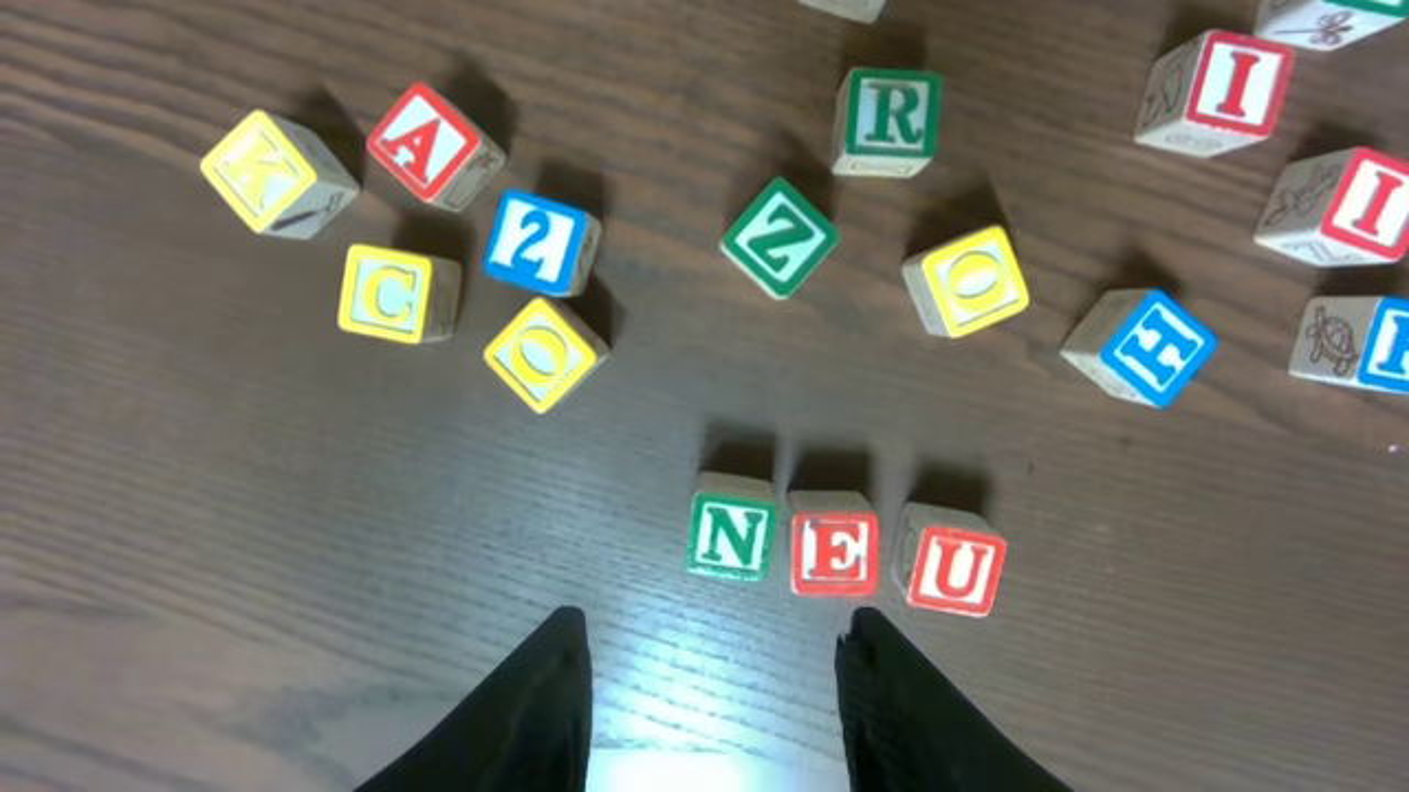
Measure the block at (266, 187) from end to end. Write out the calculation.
Actual size: about 4.0 cm
Endpoints: (237, 214), (321, 139)
Size in pixels = sqrt((321 - 237)^2 + (214 - 139)^2) = 113 px
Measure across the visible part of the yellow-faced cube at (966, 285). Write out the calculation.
Actual size: about 3.1 cm
Endpoints: (950, 242), (983, 328)
Size in pixels = sqrt((983 - 950)^2 + (328 - 242)^2) = 92 px
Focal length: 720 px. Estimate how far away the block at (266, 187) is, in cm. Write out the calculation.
Depth = focal length * actual size / size in pixels = 720 * 4.0 / 113 = 25.5 cm
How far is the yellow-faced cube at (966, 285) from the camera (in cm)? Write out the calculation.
Depth = focal length * actual size / size in pixels = 720 * 3.1 / 92 = 24.3 cm
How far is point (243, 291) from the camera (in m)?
0.276
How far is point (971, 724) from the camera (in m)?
0.064
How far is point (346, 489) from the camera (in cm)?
28.5
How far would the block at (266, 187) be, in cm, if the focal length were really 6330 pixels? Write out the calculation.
Depth = focal length * actual size / size in pixels = 6330 * 4.0 / 113 = 224.1 cm
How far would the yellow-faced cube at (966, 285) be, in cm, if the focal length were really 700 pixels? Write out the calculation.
Depth = focal length * actual size / size in pixels = 700 * 3.1 / 92 = 23.6 cm
